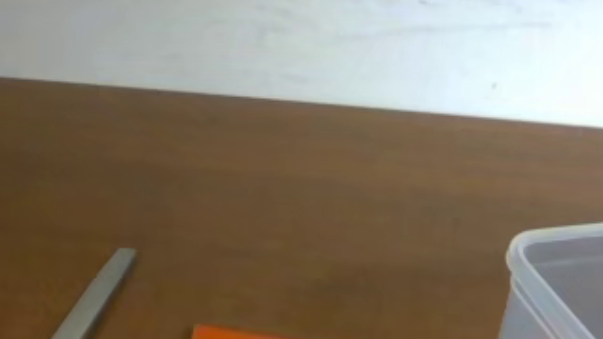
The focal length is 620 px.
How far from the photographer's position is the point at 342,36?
602mm

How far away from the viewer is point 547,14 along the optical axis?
58.3 cm

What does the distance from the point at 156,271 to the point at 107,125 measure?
22.4 cm

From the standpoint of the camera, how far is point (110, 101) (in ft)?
1.986

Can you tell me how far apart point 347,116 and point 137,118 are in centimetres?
20.3

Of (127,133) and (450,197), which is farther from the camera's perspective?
(127,133)

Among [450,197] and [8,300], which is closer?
[8,300]

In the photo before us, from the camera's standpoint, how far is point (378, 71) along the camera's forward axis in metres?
0.616

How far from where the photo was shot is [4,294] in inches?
13.79

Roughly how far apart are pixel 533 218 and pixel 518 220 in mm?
13

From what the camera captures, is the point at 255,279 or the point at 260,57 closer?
the point at 255,279

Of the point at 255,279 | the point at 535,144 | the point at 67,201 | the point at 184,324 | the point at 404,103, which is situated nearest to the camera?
the point at 184,324

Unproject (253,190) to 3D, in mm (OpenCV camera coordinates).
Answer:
(-39, 16, 477)

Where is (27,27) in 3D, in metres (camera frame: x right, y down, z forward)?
(-0.285, -0.148, 0.614)

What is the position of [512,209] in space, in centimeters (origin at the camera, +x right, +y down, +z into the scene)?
(15.6, 3.1, 48.5)

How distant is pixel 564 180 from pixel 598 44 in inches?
5.74

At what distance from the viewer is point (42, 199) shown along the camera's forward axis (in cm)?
44.2

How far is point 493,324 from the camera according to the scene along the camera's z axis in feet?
1.216

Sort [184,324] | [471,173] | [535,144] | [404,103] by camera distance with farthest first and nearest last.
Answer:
1. [404,103]
2. [535,144]
3. [471,173]
4. [184,324]

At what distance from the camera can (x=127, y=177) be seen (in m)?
0.482

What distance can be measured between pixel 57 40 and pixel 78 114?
3.96 inches

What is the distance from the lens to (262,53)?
24.18 inches

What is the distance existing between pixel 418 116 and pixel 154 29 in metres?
0.274
